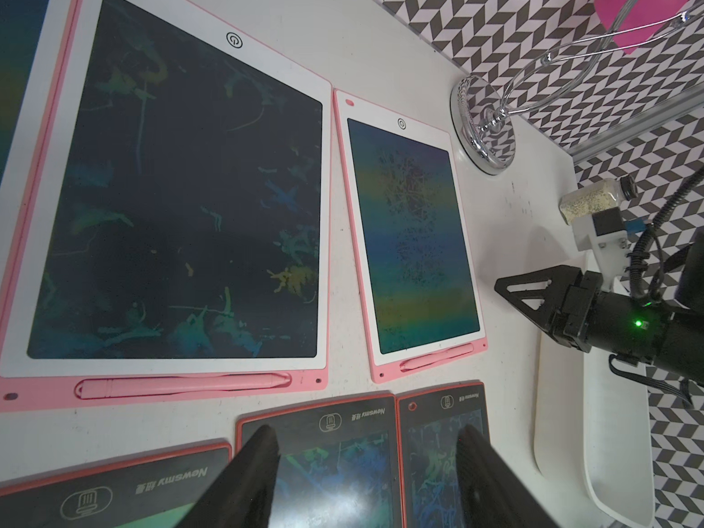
**Estimate how much forward motion is left before the fingertips come level with the pink tablet at pixel (410, 240). (Unit: inches)**
10.6 inches.

**Determine the left-right offset of the pink tablet at pixel (410, 240) from the fingertips. (Unit: inches)**
Right 2.9 inches.

